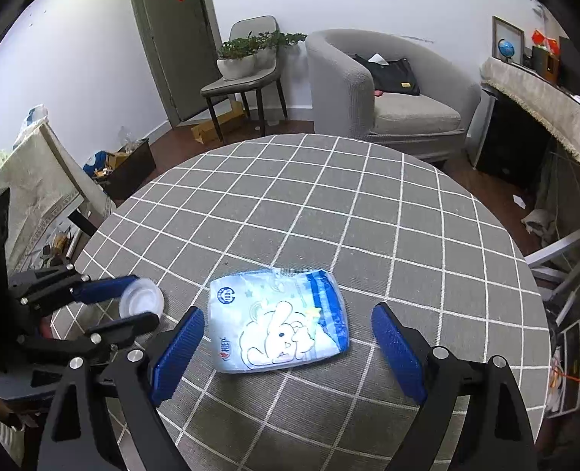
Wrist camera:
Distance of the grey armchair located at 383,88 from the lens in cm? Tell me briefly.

89.1cm.

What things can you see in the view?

A tiled table, a packet, a white roll, an armchair, a chair and a potted plant.

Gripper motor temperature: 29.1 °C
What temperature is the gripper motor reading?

The gripper motor is reading 29.1 °C.

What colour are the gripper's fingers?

The gripper's fingers are black.

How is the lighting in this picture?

Bright and even.

